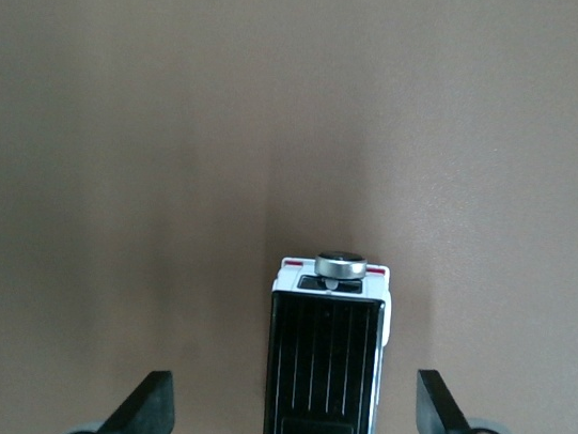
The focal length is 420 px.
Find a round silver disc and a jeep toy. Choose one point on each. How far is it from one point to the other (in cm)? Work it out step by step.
Round silver disc: at (341, 266), depth: about 15.9 cm
Jeep toy: at (325, 378), depth: about 14.8 cm
Offset in the image plane: about 3.9 cm
Depth offset = 15.9 - 14.8 = 1.1 cm
Straight-line distance = sqrt(offset in the image plane^2 + depth offset^2) = sqrt(3.9^2 + 1.1^2) = 4.1 cm
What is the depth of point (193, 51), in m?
0.195
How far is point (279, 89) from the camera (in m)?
0.193
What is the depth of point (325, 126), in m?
0.193
